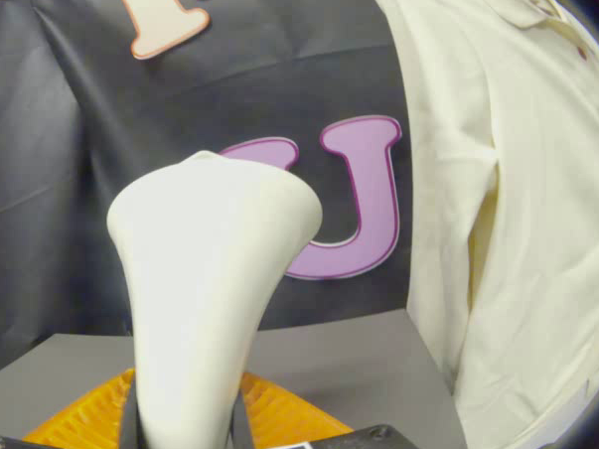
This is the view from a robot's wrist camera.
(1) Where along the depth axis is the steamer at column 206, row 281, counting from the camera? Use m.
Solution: About 0.106 meters.
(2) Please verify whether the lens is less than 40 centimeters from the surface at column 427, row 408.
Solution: Yes.
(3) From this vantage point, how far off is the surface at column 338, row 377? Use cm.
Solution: About 26.9 centimeters.
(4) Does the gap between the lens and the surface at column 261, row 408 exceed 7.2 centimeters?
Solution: Yes.
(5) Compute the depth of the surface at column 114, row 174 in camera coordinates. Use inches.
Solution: About 20.7 inches.
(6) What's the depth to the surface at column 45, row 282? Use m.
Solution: About 0.412 meters.
